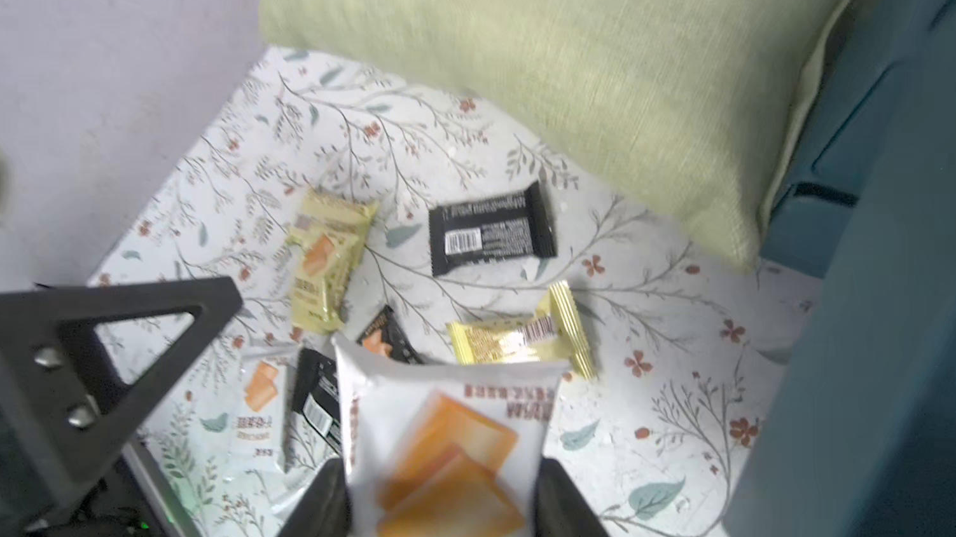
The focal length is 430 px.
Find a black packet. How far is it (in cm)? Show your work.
Pixel: (490, 229)
Opposite edges: (429, 237), (548, 218)
Size in the image = sqrt((548 - 429)**2 + (237 - 218)**2) = 121 px
Physical size ~ 8.6 cm
Distance = focal length * physical size / size in the image = 430 * 8.6 / 121 = 30.6 cm
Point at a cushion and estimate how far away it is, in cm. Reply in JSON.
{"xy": [621, 2], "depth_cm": 21.4}
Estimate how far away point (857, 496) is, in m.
0.063
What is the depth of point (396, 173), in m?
0.368
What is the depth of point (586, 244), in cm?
29.4
